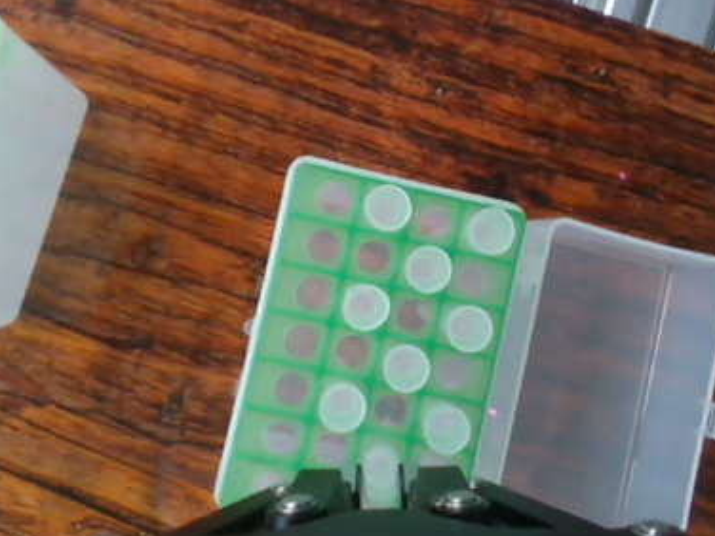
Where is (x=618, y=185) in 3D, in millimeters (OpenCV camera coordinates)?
(134, -43, 435)

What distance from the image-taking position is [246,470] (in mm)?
296

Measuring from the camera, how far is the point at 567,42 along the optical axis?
0.434 meters

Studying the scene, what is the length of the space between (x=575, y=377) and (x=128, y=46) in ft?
0.910

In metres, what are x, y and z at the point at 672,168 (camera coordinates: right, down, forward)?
(0.163, -0.052, 0.436)

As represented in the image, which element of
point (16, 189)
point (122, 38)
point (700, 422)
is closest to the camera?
point (700, 422)

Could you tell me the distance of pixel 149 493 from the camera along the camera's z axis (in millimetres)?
429

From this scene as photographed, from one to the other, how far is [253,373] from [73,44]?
221 mm

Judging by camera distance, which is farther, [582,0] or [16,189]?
[582,0]

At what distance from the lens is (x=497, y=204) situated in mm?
294

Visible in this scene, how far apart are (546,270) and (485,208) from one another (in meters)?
0.148

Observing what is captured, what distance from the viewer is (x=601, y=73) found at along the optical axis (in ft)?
1.427

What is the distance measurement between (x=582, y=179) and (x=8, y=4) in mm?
297

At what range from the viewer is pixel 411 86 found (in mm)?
431

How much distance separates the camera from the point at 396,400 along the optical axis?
0.957 feet

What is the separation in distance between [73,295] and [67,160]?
6.6cm

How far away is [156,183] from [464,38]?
6.73 inches

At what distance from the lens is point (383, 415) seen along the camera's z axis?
292 mm

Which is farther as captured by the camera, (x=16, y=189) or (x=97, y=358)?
(x=97, y=358)

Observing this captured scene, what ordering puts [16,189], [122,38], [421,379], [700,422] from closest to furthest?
[421,379] < [700,422] < [16,189] < [122,38]

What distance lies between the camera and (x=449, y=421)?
28.9cm

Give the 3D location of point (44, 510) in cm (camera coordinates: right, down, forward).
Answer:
(-15.1, 11.7, 42.8)

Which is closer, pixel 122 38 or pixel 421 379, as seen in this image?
pixel 421 379
